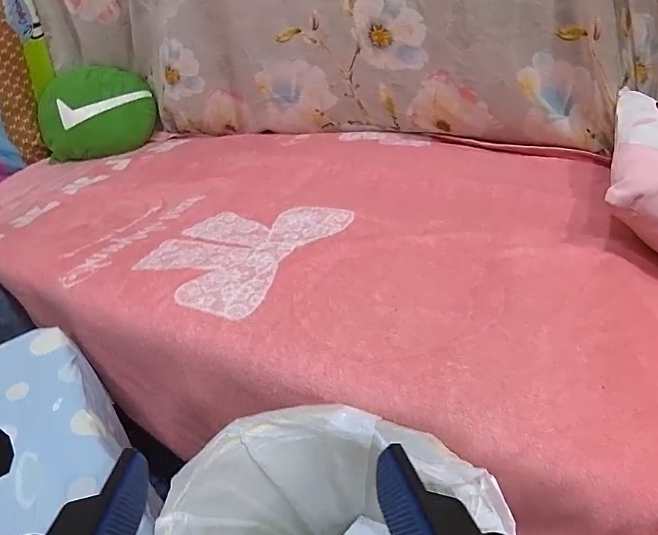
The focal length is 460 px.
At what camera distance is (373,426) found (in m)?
0.354

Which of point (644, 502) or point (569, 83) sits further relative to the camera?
point (569, 83)

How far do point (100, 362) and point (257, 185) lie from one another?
0.400 metres

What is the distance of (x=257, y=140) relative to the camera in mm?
1037

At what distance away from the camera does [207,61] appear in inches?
41.77

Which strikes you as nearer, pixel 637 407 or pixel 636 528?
pixel 636 528

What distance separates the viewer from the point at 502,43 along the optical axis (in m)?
0.748

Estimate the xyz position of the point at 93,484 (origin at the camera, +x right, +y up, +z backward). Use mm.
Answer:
(-204, -186, -333)

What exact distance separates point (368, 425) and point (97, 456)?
251mm

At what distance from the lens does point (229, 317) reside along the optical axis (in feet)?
1.528

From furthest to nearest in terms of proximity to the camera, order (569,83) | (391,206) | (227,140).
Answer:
(227,140) → (569,83) → (391,206)

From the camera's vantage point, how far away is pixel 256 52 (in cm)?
99.3

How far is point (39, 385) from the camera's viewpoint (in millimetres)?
453

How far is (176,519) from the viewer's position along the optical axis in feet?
0.944

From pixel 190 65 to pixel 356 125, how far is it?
0.463 metres

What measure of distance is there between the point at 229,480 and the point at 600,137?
33.79 inches

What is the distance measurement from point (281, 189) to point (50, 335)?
428mm

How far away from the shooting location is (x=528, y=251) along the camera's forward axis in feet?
1.739

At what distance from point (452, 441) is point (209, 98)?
1071 mm

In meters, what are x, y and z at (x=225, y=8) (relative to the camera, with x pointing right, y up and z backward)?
(-0.214, 0.616, -0.942)

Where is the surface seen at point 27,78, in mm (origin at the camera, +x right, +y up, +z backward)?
(-830, 591, -1049)

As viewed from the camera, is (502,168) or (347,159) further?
(347,159)

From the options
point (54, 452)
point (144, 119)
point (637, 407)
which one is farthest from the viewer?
point (144, 119)
